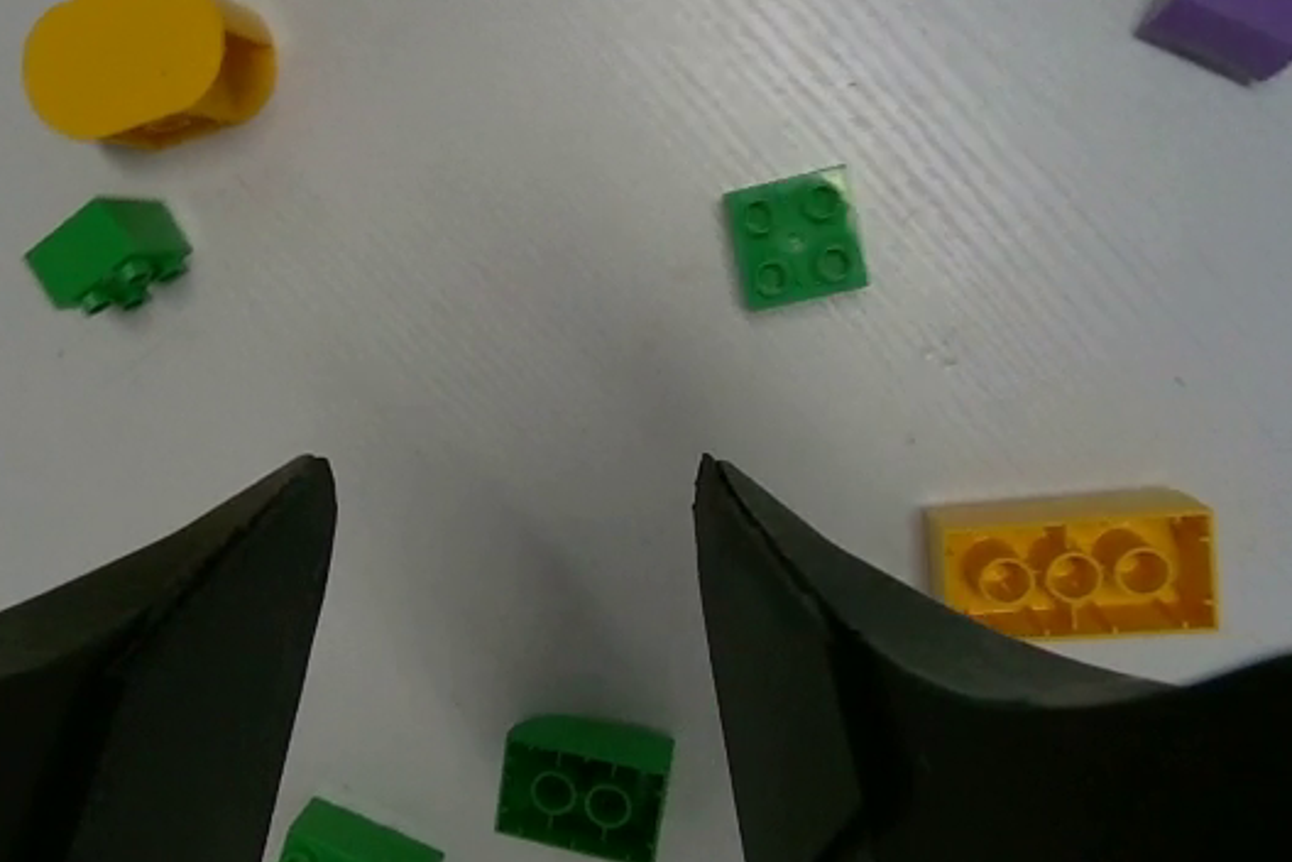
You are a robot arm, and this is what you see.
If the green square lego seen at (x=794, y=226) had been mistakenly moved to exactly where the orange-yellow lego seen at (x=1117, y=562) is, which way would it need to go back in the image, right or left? left
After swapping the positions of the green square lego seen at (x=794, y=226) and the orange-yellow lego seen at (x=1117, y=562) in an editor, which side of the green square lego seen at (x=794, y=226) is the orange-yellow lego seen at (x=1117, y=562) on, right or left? left
